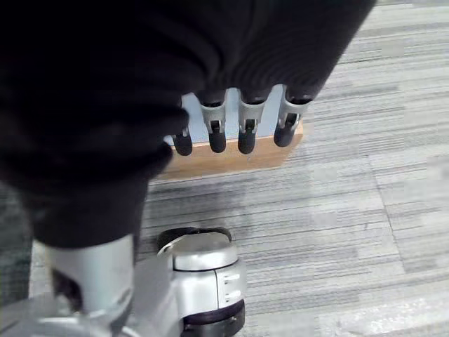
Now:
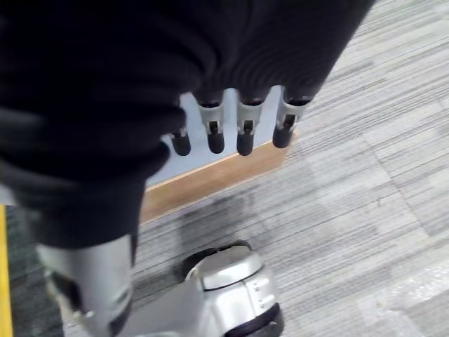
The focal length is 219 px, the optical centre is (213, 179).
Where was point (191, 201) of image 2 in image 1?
[183, 177]
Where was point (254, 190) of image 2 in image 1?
[248, 182]
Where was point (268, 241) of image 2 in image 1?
[249, 235]
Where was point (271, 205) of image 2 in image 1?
[261, 202]
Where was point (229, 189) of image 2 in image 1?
[224, 175]
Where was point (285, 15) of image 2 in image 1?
on the gripper
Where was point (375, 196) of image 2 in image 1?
[364, 219]
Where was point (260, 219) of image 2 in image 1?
[247, 212]
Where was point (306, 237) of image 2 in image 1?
[287, 241]
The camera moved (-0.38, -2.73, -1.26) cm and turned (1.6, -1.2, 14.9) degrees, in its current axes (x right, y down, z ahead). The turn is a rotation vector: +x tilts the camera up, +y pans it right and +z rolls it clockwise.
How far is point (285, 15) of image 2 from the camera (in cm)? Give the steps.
In image 1: it moves with the camera, so can't triangulate
Depth ≈ 6.3 cm
